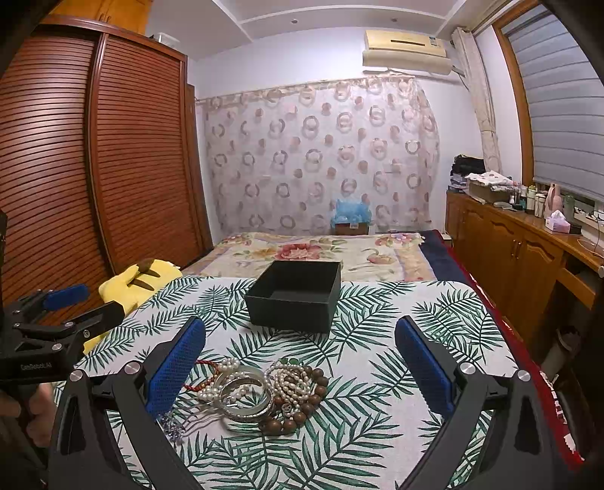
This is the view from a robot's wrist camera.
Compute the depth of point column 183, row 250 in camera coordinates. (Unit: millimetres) I'd estimate 1295 mm.
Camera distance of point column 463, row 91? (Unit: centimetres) I'd say 147.1 cm.
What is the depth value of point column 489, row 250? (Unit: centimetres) Point column 489, row 250 sits about 125.6 cm away.
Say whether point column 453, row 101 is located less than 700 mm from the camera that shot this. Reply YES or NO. NO
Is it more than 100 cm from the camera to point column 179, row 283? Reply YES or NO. NO
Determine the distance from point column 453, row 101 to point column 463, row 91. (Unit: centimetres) roughly 21.7 cm
